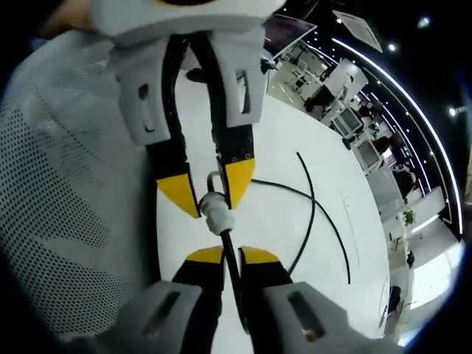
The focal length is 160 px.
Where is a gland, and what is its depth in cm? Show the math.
Position in the image: (214, 208)
Opposite edges: (205, 218), (227, 207)
Span in the image = √((227 - 205)² + (218 - 207)²) = 25 px
True span ≈ 1.7 cm
Distance from the camera = focal length × true span / span in the image = 160 × 1.7 / 25 = 10.9 cm
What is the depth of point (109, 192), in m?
0.175
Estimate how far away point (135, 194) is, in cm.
19.6
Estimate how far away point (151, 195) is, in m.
0.209
